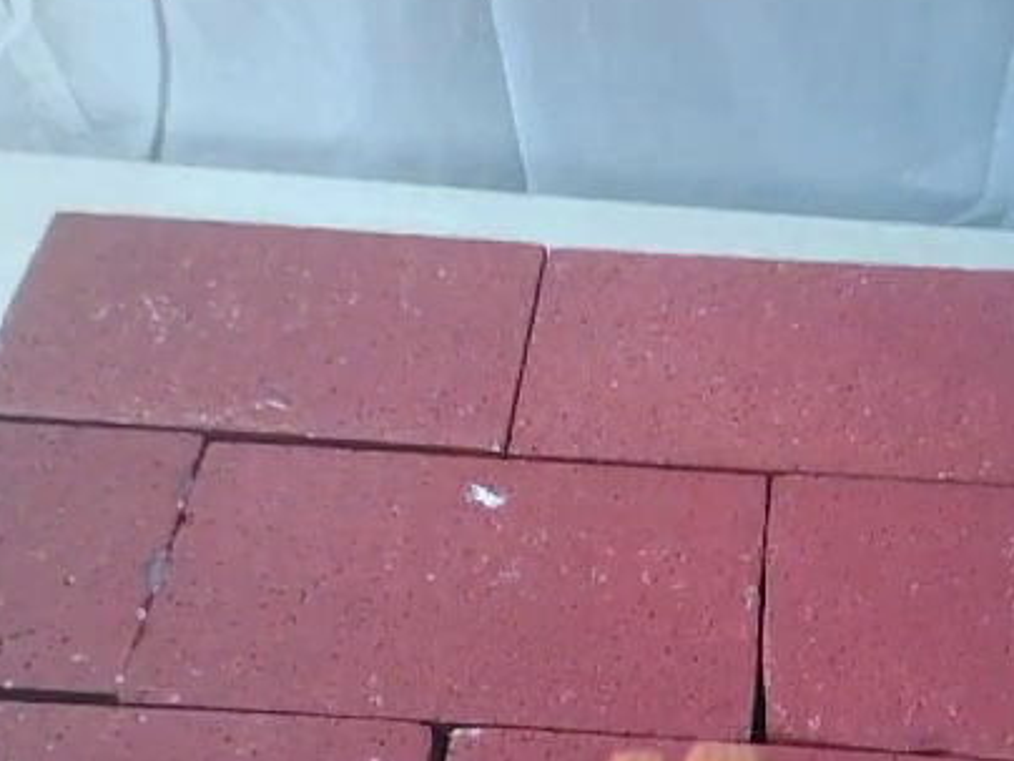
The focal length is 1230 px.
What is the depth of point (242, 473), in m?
0.52
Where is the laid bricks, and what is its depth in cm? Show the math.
Pixel: (460, 593)
Edge pixels: (166, 572), (760, 609)
Size in pixels = √((760 - 166)² + (609 - 572)²) = 595 px
Physical size ≈ 23.7 cm
Distance = focal length × physical size / size in pixels = 1230 × 23.7 / 595 = 49.0 cm
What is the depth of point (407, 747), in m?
0.46
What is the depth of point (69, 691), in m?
0.47
